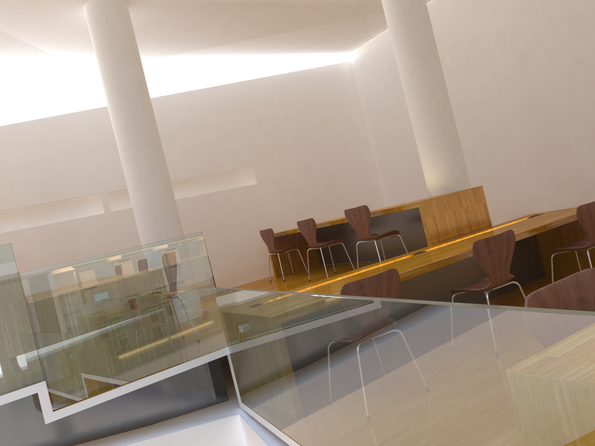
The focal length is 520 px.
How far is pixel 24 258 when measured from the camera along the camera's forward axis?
6126 mm

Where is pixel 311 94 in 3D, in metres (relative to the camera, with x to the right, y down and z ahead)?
(0.22, -2.07, 8.30)

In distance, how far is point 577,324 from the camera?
956 millimetres

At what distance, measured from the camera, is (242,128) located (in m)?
7.66

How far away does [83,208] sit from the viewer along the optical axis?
22.0ft

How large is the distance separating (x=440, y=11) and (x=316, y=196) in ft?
10.3

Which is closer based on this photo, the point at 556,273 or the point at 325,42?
the point at 556,273

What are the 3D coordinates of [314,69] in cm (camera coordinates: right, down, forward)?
(27, -250, 838)

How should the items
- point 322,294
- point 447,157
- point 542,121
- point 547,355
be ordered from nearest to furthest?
1. point 547,355
2. point 322,294
3. point 447,157
4. point 542,121

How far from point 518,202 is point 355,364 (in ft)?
17.7

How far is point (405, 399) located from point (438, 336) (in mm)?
324

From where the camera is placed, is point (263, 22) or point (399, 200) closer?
point (263, 22)

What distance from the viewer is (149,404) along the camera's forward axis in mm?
3300

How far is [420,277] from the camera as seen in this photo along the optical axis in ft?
13.6

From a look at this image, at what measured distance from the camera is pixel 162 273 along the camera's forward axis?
126 inches

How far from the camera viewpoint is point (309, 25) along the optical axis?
6878mm

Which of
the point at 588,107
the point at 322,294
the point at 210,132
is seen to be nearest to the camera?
the point at 322,294

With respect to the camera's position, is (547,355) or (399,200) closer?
(547,355)

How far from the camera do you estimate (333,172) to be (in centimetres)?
833

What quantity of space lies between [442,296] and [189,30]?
430cm

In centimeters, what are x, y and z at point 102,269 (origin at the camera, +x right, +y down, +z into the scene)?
(-114, 27, 302)

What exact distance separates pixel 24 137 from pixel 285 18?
3.53 metres

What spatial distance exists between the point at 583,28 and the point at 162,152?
14.9 feet
